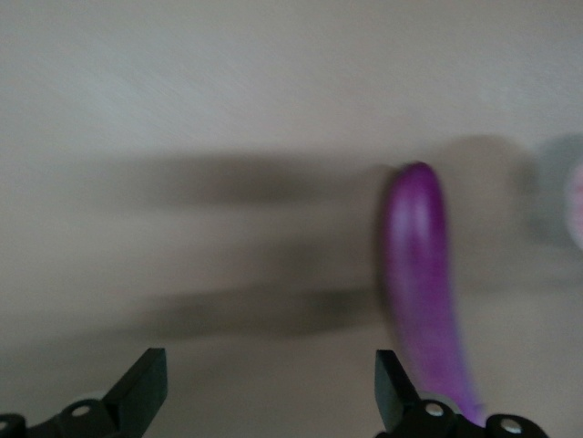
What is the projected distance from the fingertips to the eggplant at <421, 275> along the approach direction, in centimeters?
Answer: About 3.5 cm.
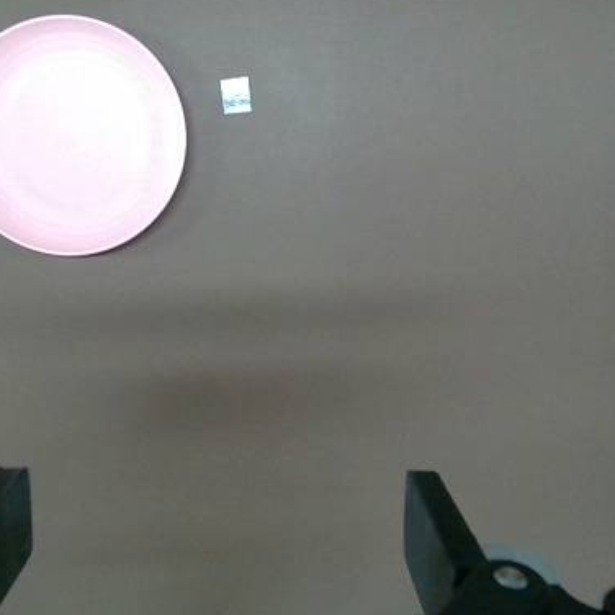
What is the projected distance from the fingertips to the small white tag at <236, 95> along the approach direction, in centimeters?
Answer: About 40.0 cm.
